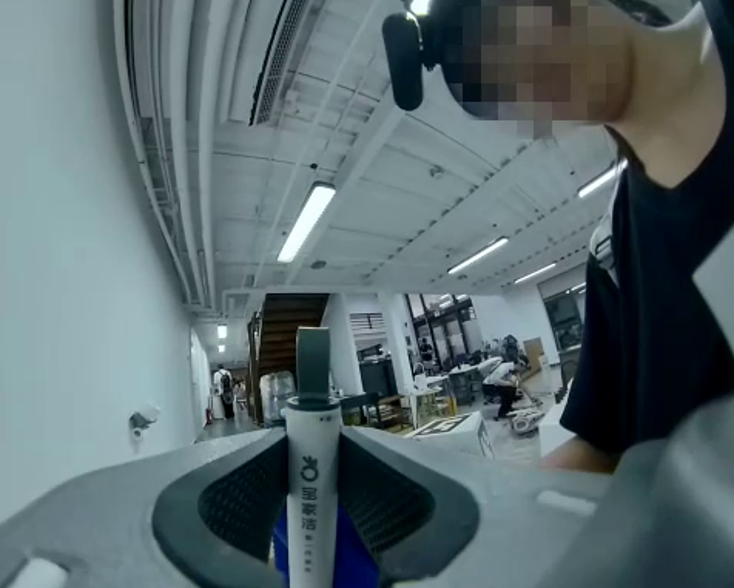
deeper of point (198,331) and point (298,190)	point (198,331)
deeper of point (466,377) and point (159,381)	point (466,377)
deeper of point (204,280) and point (501,144)	point (204,280)
